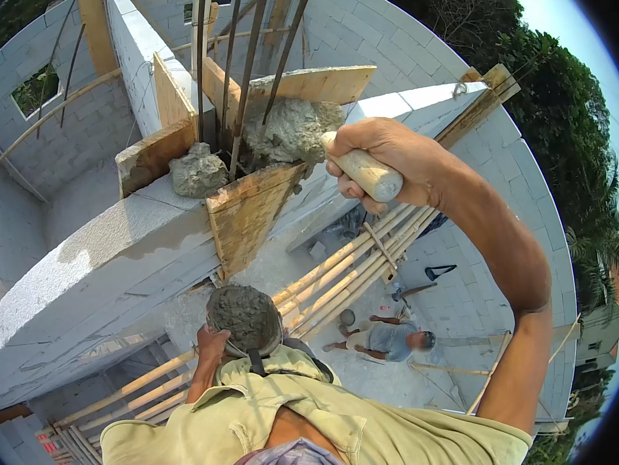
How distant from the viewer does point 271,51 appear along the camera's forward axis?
3.030 metres

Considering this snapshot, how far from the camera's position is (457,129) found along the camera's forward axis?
1.830 m

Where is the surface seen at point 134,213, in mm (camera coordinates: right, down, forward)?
(-243, -26, 267)

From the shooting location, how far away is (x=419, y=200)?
0.676 feet

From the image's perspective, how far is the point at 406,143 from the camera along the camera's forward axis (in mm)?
168

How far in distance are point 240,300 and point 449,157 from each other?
2.266ft

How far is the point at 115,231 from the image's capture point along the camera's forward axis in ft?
0.818

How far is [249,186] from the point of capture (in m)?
0.318

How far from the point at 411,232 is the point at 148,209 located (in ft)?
6.798

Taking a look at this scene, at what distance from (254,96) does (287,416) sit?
41.8 centimetres

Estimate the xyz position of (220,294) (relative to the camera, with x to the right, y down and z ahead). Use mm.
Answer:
(-263, 186, 658)

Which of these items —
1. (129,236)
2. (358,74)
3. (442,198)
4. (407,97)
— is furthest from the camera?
(407,97)

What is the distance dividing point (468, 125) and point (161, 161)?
2.463 meters

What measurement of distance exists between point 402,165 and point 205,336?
1.794 ft

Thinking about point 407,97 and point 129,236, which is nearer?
point 129,236

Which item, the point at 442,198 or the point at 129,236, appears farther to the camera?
the point at 129,236

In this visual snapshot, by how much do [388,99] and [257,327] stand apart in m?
0.790

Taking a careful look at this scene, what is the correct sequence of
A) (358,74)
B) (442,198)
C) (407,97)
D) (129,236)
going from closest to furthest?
(442,198) < (129,236) < (358,74) < (407,97)

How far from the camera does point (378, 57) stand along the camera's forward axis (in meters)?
2.059

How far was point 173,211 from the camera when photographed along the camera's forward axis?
291 millimetres

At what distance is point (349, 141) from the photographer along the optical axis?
0.201 m

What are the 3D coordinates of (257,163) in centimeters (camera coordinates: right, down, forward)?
(-8.2, -11.0, 36.3)
